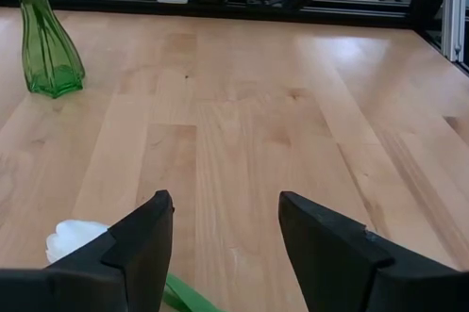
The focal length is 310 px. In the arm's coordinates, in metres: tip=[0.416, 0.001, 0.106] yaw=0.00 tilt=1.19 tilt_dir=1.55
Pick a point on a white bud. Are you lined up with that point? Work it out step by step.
White bud: at (75, 239)
Going straight down, the gripper lands: below the picture
Error right in the picture ≈ -0.073 m
Error up in the picture ≈ 0.023 m
Picture right, in the arm's axes = (cos(yaw), sin(yaw)) = (cos(0.00), sin(0.00)) = (1.000, 0.000)
Picture up, in the arm's axes = (-sin(yaw), cos(yaw)) = (0.000, 1.000)
Move = error right × picture right + error up × picture up = -0.073 × (1.000, 0.000) + 0.023 × (0.000, 1.000) = (-0.073, 0.023) m
New position = tip + move = (0.416, 0.001) + (-0.073, 0.023) = (0.343, 0.024) m
Length of the move = √((-0.073)² + 0.023²) = 0.077 m
Lined up (within 0.02 m)? 0.077 ≥ 0.02, so no
